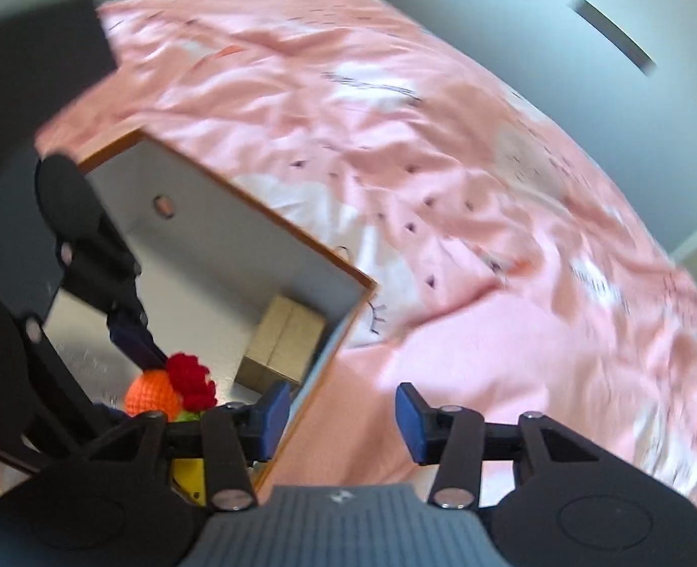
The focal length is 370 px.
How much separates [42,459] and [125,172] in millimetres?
224

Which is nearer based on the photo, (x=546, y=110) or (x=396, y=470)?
(x=396, y=470)

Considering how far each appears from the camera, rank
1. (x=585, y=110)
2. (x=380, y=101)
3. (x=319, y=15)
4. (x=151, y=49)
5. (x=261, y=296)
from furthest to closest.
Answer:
(x=585, y=110) → (x=319, y=15) → (x=380, y=101) → (x=151, y=49) → (x=261, y=296)

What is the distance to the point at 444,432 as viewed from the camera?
0.306 ft

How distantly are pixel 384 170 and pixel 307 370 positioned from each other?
30.2 cm

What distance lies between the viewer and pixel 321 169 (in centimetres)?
39.7

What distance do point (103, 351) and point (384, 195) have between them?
1.130 feet

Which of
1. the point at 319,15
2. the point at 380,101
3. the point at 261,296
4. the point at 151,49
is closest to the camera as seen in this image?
the point at 261,296

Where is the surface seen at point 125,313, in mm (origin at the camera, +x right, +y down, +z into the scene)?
(-115, 14, 169)

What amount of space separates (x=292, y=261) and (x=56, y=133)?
12.58 inches

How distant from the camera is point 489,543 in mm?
42

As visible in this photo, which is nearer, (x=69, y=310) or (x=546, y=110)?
(x=69, y=310)

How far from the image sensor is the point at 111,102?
0.339 m

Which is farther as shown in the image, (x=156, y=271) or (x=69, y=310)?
(x=156, y=271)

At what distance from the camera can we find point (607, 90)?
1178 mm

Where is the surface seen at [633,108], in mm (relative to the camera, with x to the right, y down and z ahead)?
(1237, -775, 1147)

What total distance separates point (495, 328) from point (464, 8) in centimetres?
162.7

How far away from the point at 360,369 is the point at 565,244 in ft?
1.524

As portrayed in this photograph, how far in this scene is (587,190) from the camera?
70.0cm

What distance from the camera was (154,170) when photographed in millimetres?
247

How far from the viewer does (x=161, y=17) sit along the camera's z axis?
0.450 metres

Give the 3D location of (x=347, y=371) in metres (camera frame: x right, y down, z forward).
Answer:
(-0.001, 0.076, 0.320)

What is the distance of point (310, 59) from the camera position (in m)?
0.558
